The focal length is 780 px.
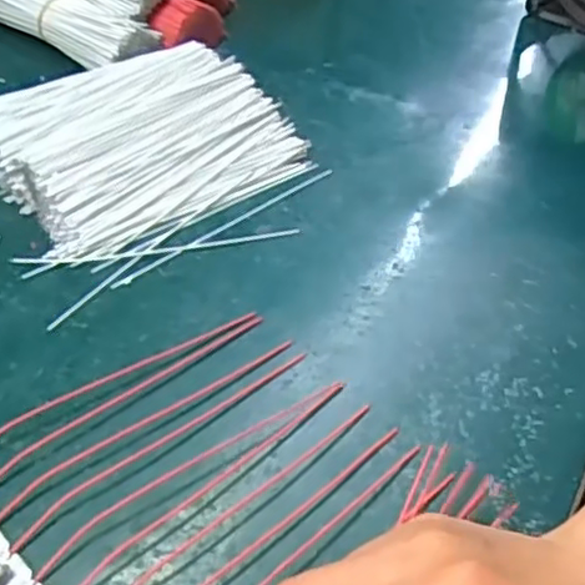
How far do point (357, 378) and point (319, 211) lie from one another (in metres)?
0.116

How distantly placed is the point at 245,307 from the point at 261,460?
0.083 meters

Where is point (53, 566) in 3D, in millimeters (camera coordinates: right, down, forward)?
(-86, 99, 290)

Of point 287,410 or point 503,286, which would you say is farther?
point 503,286

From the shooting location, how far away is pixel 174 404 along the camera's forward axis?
13.33 inches

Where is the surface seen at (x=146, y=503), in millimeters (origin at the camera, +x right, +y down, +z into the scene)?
(-56, 82, 310)

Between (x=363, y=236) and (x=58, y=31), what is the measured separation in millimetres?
249

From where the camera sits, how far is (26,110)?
44.5 cm

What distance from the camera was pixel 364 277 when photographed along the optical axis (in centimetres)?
39.2

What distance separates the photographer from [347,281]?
0.390m

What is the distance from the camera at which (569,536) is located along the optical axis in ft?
0.816

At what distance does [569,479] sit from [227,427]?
14.5 cm

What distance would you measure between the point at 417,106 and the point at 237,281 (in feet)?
0.616

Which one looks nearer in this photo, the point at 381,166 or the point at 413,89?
the point at 381,166

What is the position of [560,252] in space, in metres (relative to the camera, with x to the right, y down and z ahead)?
(0.144, -0.021, 0.407)

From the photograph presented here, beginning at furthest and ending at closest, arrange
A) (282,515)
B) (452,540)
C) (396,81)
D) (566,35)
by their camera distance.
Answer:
(566,35)
(396,81)
(282,515)
(452,540)

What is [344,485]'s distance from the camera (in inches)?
12.38

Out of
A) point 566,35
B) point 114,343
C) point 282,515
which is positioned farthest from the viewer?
point 566,35

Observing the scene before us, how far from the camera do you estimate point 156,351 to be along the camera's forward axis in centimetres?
35.7

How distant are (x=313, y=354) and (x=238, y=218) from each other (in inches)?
3.98

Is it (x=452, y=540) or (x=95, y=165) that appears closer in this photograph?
(x=452, y=540)

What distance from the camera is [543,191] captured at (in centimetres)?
44.1

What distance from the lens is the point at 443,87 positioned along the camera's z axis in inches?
20.15
